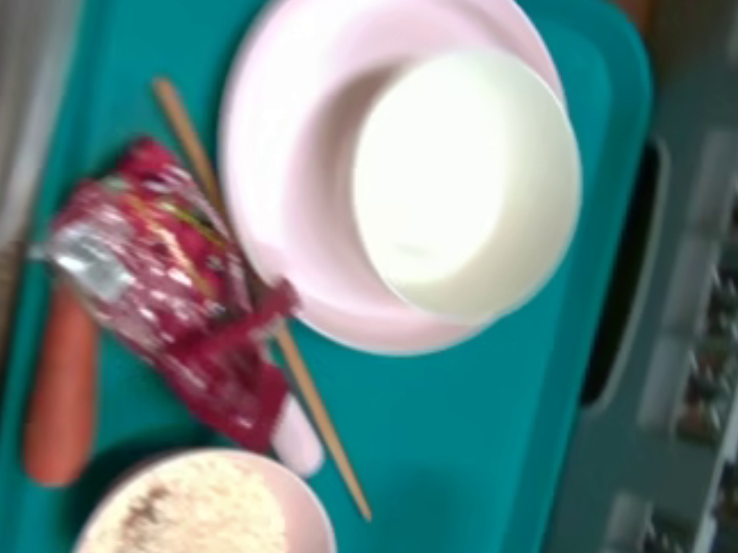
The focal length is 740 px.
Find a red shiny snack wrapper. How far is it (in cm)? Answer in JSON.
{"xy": [142, 246], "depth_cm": 30.7}
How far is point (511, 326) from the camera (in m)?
0.409
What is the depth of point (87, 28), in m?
0.308
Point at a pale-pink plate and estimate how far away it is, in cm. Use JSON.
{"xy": [381, 7], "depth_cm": 33.9}
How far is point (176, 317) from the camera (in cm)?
31.4
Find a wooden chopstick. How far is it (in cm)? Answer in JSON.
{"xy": [167, 96], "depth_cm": 32.1}
